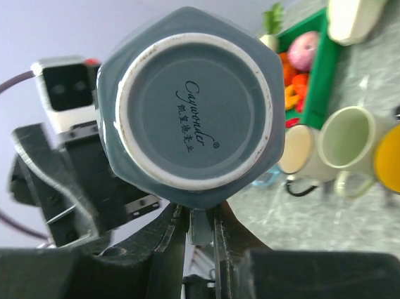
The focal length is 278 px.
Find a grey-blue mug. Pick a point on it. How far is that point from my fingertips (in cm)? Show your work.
Where the fingertips would meet: pixel (200, 201), depth ≈ 14.9 cm
Grey-blue mug: pixel (194, 105), depth ≈ 8.1 cm
Forward = object depth − fingertip depth = 8.1 − 14.9 = -6.8 cm
Right of the fingertips ≈ 0.1 cm
Down from the fingertips ≈ -3.6 cm
Straight-line distance = √(forward² + right² + down²) = √((-6.8)² + 0.1² + (-3.6)²) = 7.7 cm
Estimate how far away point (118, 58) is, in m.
0.077
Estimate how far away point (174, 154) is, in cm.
8.4
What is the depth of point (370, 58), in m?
0.475
